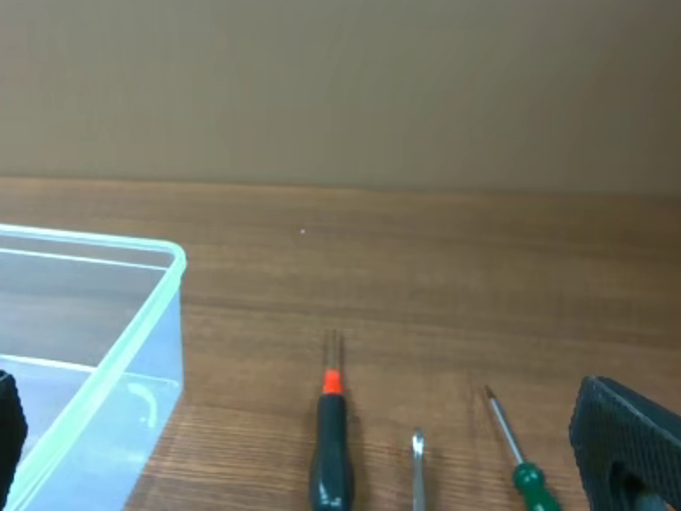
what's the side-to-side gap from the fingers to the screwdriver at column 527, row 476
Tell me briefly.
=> 11.5 cm right or so.
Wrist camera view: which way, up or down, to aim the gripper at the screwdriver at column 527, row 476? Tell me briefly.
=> In the picture, down.
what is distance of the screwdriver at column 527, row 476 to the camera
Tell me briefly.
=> Maybe 28.6 cm.
